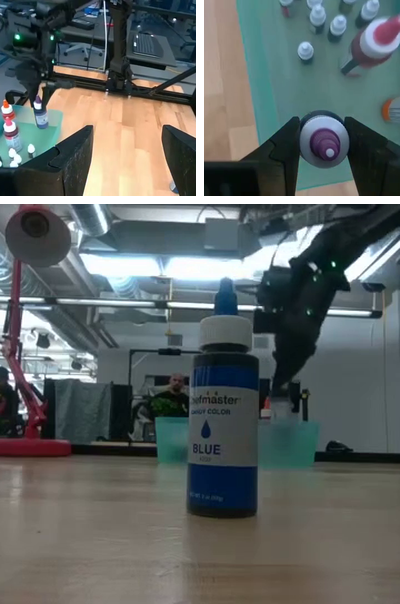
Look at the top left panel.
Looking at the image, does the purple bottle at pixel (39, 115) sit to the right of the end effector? Nope
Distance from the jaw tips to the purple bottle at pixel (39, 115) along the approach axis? 0.360 m
